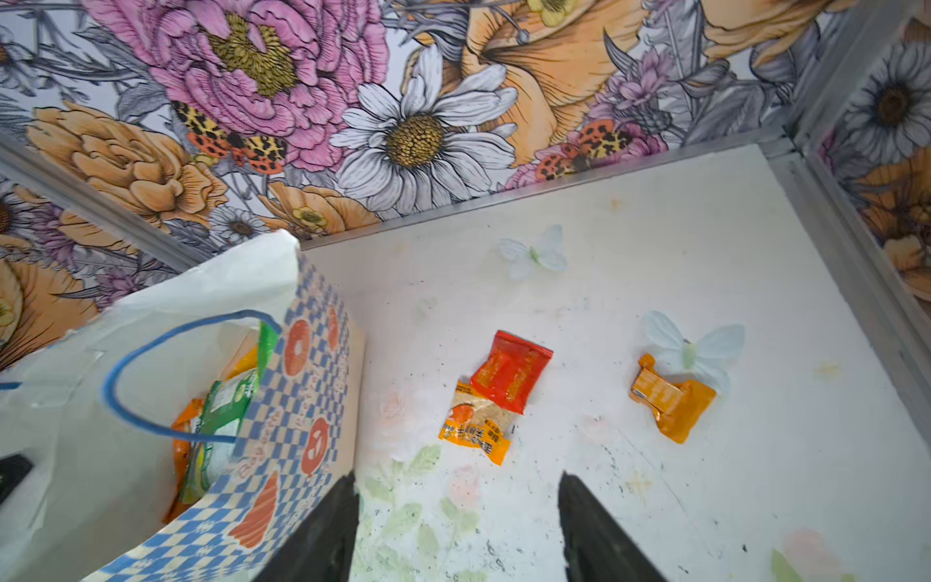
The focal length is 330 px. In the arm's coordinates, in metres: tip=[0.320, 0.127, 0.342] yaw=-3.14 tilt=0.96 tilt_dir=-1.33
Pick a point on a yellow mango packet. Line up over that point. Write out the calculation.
Yellow mango packet: at (476, 425)
Where the gripper would land: (546, 483)
Offset right in the picture ≈ -0.079 m
Offset up in the picture ≈ 0.063 m
Picture right, in the arm's axes = (cos(yaw), sin(yaw)) = (cos(-3.14), sin(-3.14)) = (-1.000, -0.002)
Picture up, in the arm's axes = (-sin(yaw), cos(yaw)) = (0.002, -1.000)
Move = offset right × picture right + offset up × picture up = -0.079 × (-1.000, -0.002) + 0.063 × (0.002, -1.000) = (0.079, -0.063) m
Target = tip + move = (0.320, 0.127) + (0.079, -0.063) = (0.399, 0.064) m
Distance to move = √(0.079² + (-0.063)²) = 0.101 m
Lined up before the move (within 0.02 m)? 0.101 ≥ 0.02, so no
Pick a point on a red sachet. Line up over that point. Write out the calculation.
Red sachet: at (505, 377)
Where the gripper would land: (546, 483)
Offset right in the picture ≈ -0.035 m
Offset up in the picture ≈ 0.115 m
Picture right, in the arm's axes = (cos(yaw), sin(yaw)) = (cos(-3.14), sin(-3.14)) = (-1.000, -0.002)
Picture up, in the arm's axes = (-sin(yaw), cos(yaw)) = (0.002, -1.000)
Move = offset right × picture right + offset up × picture up = -0.035 × (-1.000, -0.002) + 0.115 × (0.002, -1.000) = (0.035, -0.115) m
Target = tip + move = (0.320, 0.127) + (0.035, -0.115) = (0.355, 0.012) m
Distance to move = √(0.035² + (-0.115)²) = 0.120 m
Lined up before the move (within 0.02 m)? 0.120 ≥ 0.02, so no
